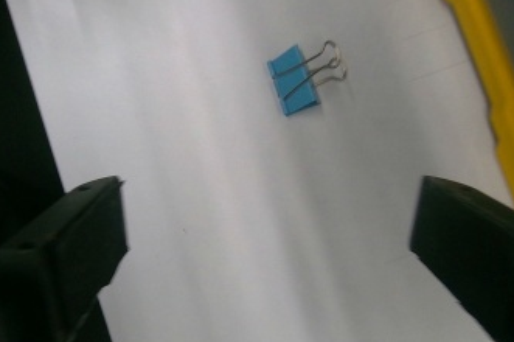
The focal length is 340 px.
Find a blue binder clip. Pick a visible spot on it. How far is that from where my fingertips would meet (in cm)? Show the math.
Where the fingertips would meet: pixel (266, 203), depth ≈ 11.2 cm
Blue binder clip: pixel (292, 75), depth ≈ 23.7 cm
Forward = object depth - fingertip depth = 23.7 - 11.2 = 12.5 cm
Right of the fingertips ≈ 2.8 cm
Down from the fingertips ≈ -8.2 cm
Total distance = √(forward² + right² + down²) = √(12.5² + 2.8² + (-8.2)²) = 15.2 cm
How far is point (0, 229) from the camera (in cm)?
33.6
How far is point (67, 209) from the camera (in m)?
0.075
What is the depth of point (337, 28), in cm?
25.3
